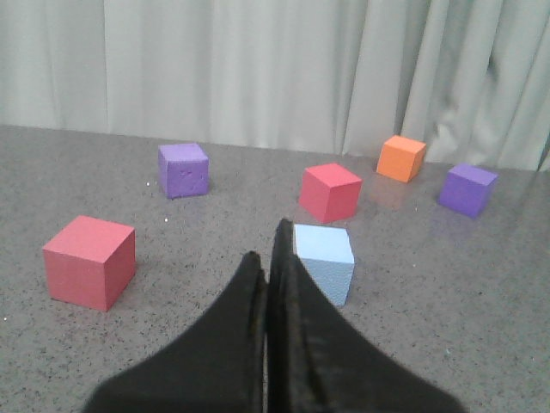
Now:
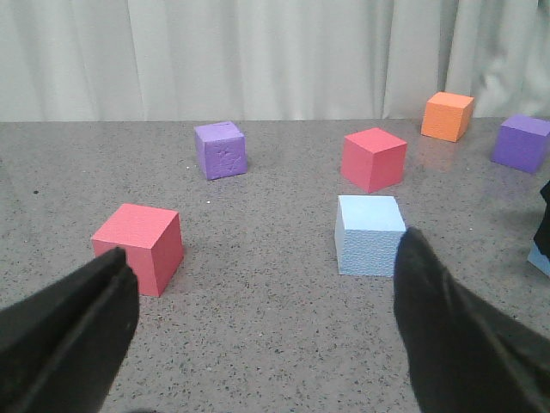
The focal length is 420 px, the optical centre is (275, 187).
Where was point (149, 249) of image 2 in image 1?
[101, 263]
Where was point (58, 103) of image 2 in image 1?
[20, 107]
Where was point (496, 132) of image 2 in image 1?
[443, 178]
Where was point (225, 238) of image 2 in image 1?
[180, 257]
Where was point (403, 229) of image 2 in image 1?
[352, 261]
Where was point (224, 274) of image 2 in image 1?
[175, 293]
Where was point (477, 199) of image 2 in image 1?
[422, 238]
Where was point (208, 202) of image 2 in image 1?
[166, 220]
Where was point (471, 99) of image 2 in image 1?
[423, 145]
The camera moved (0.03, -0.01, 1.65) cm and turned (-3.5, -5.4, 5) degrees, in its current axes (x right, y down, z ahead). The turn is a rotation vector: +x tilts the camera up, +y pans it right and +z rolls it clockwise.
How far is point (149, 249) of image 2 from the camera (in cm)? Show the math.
Same point in image 1: (101, 263)
Lens distortion: small
Corrected for the turn = (101, 263) rotated by (3.5, 5.4, -5) degrees = (153, 247)
Shift in x = 153 - 149 = 4 px, too small to triangulate
Depth by eye ~ 37.6 cm
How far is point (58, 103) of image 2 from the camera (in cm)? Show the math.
Same point in image 1: (20, 107)
Lens distortion: small
Corrected for the turn = (20, 107) rotated by (3.5, 5.4, -5) degrees = (62, 105)
Shift in x = 62 - 58 = 4 px, too small to triangulate
Depth by eye ~ 77.0 cm
